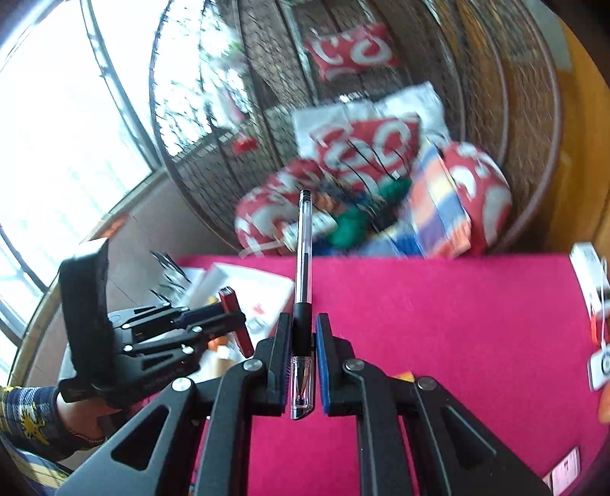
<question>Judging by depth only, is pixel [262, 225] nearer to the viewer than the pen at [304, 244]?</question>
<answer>No.</answer>
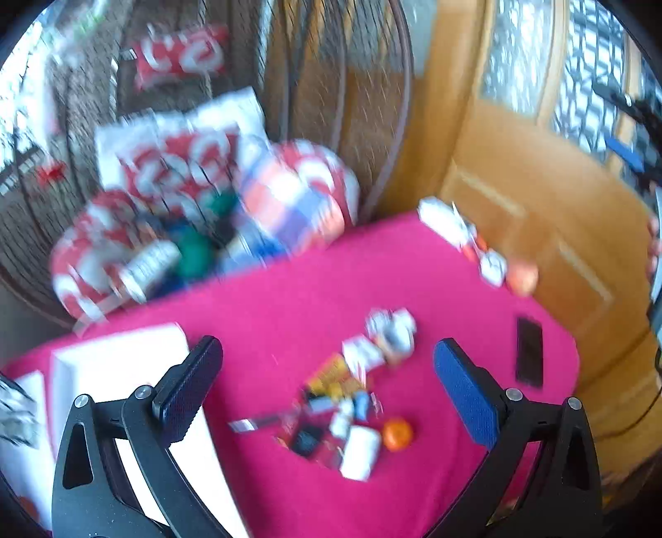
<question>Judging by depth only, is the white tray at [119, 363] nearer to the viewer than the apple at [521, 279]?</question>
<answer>Yes.</answer>
